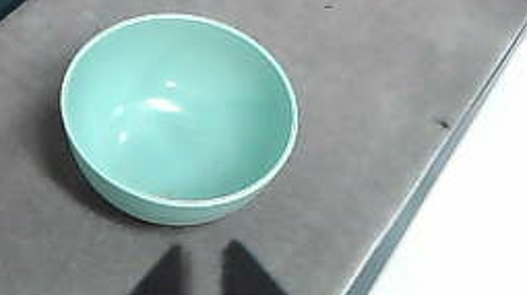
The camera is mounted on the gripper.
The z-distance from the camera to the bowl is 519 mm.
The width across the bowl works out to 117 mm.
